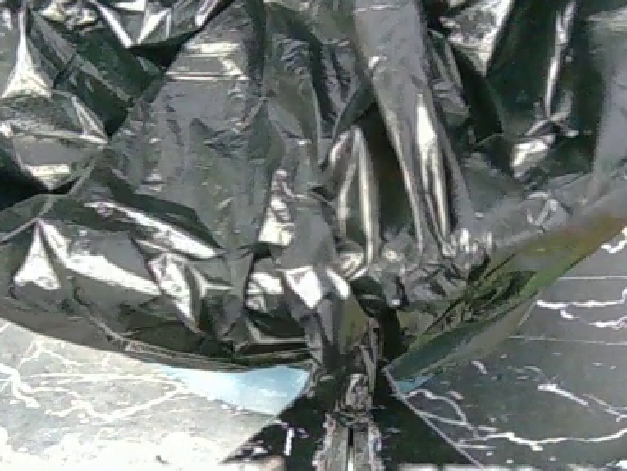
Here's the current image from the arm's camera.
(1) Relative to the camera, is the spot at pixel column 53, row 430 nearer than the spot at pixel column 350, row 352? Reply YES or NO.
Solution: NO
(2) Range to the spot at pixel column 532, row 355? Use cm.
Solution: roughly 35.3 centimetres
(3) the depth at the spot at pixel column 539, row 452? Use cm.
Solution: roughly 33.1 centimetres
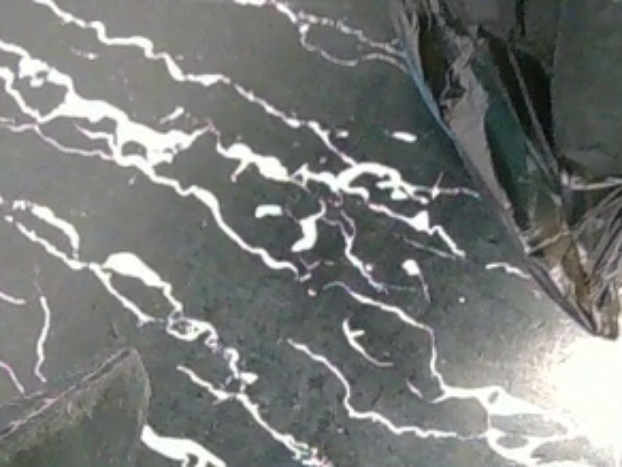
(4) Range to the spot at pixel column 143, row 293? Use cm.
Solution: roughly 37.2 centimetres
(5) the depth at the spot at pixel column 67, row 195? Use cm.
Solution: roughly 38.6 centimetres
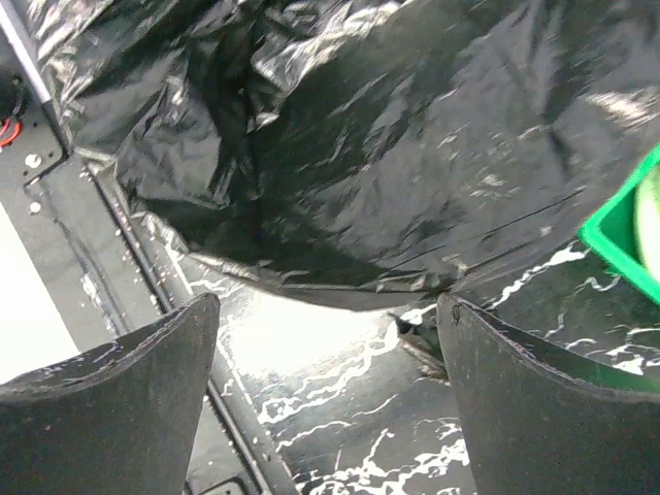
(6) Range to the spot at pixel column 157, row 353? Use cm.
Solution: roughly 9.7 centimetres
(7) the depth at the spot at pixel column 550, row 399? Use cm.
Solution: roughly 7.4 centimetres
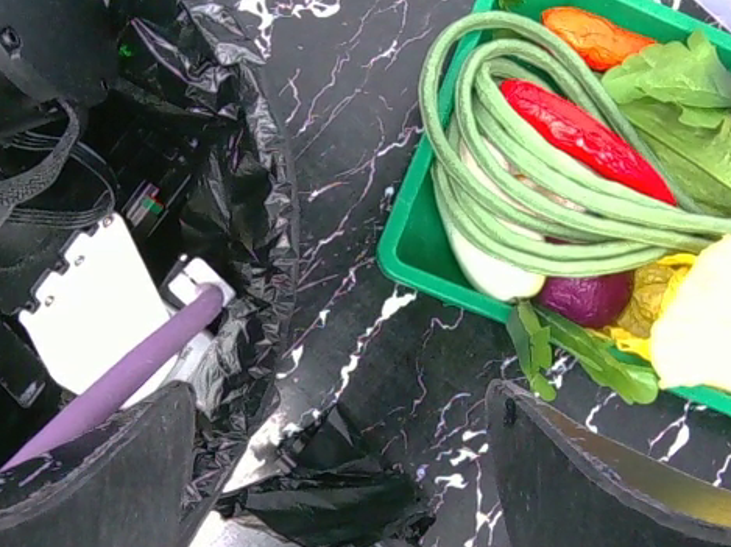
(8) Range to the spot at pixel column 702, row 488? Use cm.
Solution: roughly 8.3 centimetres
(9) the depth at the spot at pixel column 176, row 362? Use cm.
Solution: roughly 20.5 centimetres
